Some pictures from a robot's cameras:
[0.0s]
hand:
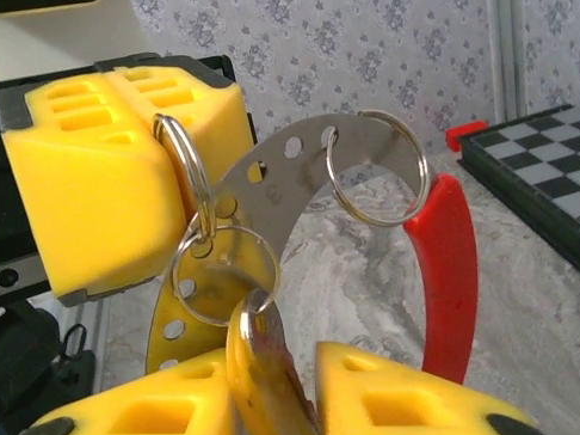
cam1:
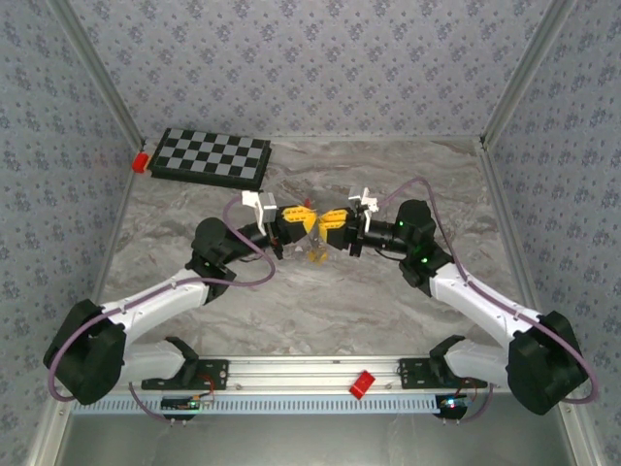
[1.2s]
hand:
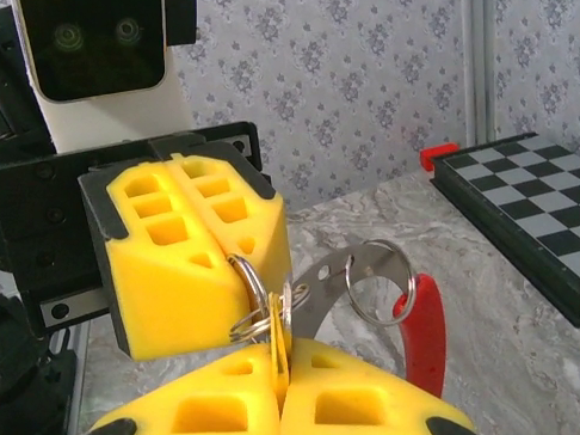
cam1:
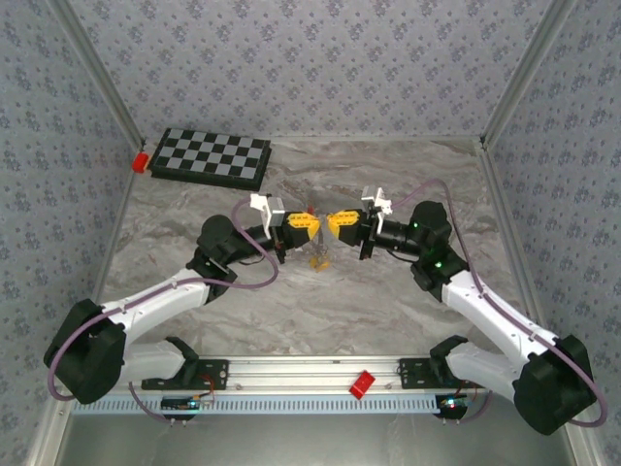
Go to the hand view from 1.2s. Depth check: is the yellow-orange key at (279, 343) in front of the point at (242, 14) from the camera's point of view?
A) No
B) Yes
B)
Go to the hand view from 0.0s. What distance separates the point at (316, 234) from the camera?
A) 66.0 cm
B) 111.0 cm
A)
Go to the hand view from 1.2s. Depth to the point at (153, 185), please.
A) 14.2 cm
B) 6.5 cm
A)
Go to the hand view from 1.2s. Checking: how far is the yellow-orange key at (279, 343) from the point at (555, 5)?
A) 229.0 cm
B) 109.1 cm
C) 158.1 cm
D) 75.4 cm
D)
